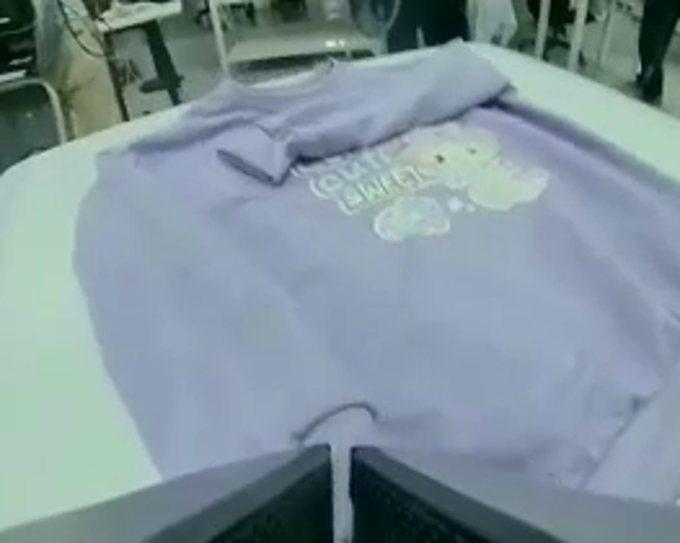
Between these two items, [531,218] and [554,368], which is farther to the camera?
[531,218]

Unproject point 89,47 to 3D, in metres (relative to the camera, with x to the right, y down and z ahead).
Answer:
(-0.846, -0.753, 1.063)

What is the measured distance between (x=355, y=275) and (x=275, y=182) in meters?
0.120

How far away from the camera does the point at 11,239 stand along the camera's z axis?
296 millimetres

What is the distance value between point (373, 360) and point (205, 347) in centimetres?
9.3

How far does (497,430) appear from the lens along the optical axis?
0.553ft

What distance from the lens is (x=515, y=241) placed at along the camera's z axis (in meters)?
0.254

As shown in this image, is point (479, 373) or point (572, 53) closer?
point (479, 373)

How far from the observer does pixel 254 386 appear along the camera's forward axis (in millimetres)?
189

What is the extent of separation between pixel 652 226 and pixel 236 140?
383mm

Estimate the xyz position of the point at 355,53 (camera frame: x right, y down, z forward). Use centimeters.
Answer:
(13.6, -184.4, 301.5)

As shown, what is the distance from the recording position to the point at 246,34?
3346 millimetres

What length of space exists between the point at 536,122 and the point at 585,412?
313 mm

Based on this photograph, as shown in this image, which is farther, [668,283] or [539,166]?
[539,166]

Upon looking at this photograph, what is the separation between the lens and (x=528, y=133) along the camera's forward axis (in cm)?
35.9

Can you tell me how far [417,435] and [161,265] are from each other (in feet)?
0.653

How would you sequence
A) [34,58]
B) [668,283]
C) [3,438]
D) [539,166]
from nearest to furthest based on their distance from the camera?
[3,438], [668,283], [539,166], [34,58]

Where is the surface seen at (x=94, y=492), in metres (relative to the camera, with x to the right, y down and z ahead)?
(-0.115, 0.105, 0.152)

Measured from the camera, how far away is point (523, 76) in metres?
0.501

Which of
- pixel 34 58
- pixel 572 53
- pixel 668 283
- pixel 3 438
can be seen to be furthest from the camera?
pixel 572 53

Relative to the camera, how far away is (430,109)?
0.374 meters

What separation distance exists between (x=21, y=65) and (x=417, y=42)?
64.92 inches

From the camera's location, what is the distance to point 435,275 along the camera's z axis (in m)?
0.237
